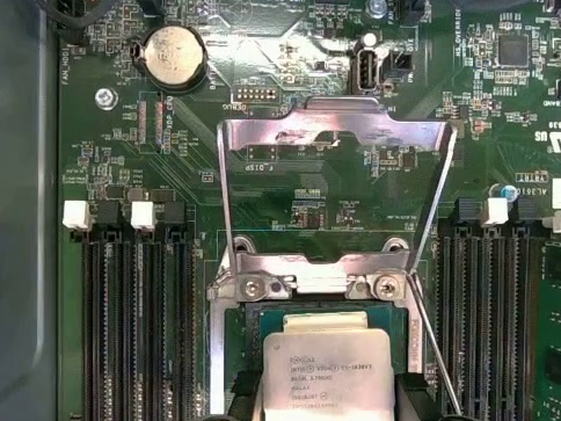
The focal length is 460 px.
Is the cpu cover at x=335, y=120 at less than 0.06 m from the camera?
No.

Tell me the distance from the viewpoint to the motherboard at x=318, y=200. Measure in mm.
164 mm.

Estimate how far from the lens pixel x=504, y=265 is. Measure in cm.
16.2 cm.

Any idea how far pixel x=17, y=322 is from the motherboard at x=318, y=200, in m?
0.103 m.

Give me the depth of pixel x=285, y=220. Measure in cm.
16.4 cm.

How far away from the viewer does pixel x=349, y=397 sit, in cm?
15.2 cm.

